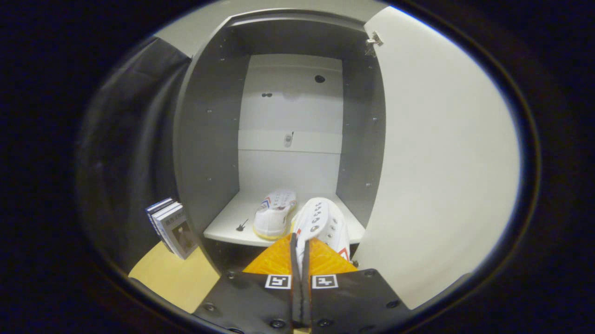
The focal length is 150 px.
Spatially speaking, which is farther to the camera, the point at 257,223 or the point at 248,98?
the point at 248,98

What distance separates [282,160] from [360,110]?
0.950ft

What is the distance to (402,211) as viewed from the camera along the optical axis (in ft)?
0.627

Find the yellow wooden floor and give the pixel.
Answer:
(171, 278)

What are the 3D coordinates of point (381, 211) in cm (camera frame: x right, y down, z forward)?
(14.7, 8.2, 24.4)

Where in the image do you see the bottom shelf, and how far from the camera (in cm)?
(223, 227), 26.8 cm

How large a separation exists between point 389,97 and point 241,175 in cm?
48.7

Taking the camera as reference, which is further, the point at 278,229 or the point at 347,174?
the point at 347,174

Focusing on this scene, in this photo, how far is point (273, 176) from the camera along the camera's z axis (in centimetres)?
49.5

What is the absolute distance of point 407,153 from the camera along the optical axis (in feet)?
0.618

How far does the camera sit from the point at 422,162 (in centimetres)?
15.6

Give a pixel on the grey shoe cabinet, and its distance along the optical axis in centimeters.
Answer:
[209,139], 29.0 centimeters

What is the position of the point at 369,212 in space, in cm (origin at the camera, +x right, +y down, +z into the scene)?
(14.4, 9.5, 29.1)

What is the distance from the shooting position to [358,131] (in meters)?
0.364

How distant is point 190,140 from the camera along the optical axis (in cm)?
22.1

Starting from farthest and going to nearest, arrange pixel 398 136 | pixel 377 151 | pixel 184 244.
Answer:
1. pixel 184 244
2. pixel 377 151
3. pixel 398 136

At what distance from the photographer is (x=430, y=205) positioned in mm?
139

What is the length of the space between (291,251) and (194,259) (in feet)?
2.085

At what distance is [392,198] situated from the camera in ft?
0.722

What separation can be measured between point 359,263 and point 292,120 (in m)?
0.496
